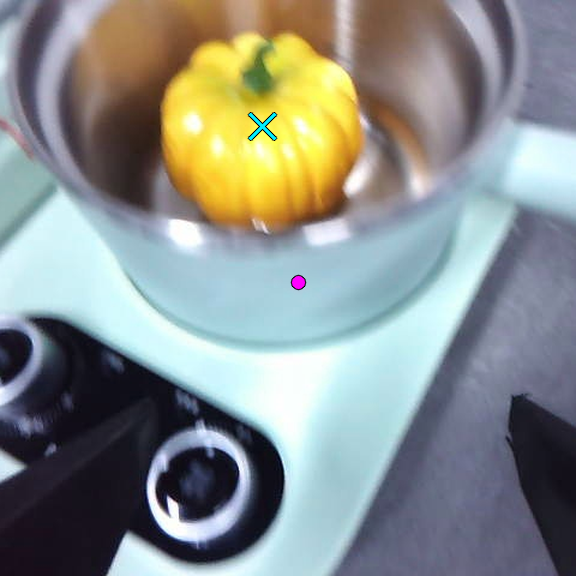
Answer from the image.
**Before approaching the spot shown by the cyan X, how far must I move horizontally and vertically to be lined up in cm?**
Left by 2.6 cm, up by 5.5 cm

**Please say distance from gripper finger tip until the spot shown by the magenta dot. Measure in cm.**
4.8 cm

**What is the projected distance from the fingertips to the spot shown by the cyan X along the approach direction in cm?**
10.3 cm

